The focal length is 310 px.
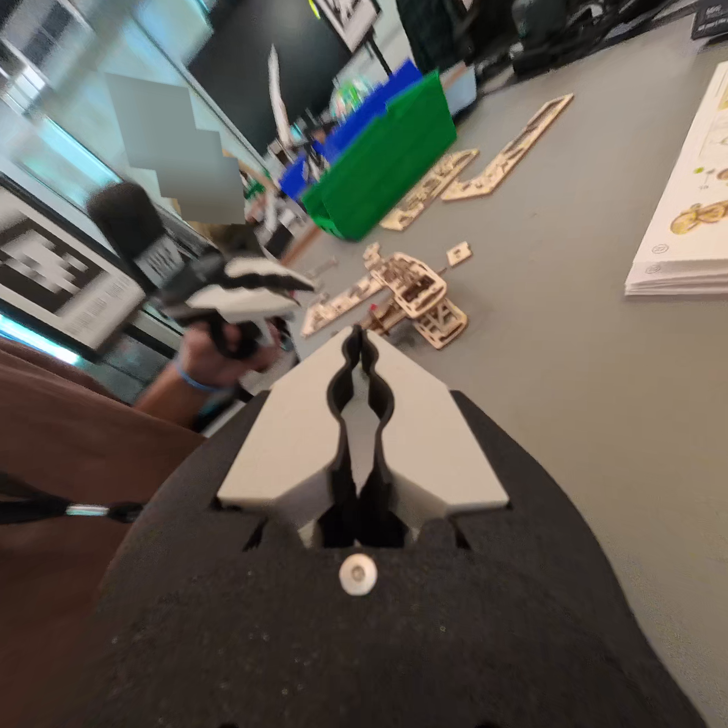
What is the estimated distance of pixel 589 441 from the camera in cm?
16.2

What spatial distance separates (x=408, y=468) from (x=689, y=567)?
0.443 feet

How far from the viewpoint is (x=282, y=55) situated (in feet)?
9.750

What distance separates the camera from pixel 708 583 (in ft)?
0.369

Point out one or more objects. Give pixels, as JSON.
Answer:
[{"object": "wooden model assembly", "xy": [413, 293]}]

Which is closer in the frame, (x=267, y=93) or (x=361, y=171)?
(x=361, y=171)

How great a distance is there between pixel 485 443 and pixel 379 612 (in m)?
0.046

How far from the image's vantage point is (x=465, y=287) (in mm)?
305

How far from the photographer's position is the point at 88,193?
4073 mm

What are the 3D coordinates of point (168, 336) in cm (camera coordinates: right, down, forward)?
(-129.8, -18.5, 203.2)

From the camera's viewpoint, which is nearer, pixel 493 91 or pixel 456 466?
pixel 456 466

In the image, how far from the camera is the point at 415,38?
2.234m

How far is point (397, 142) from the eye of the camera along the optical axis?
0.529 meters

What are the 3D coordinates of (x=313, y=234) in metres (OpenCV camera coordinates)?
(-0.143, -0.366, 0.862)

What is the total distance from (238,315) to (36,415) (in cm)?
17.9

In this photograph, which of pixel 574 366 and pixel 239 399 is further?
pixel 239 399

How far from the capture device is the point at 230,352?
278 mm

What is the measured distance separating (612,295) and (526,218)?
0.145 metres
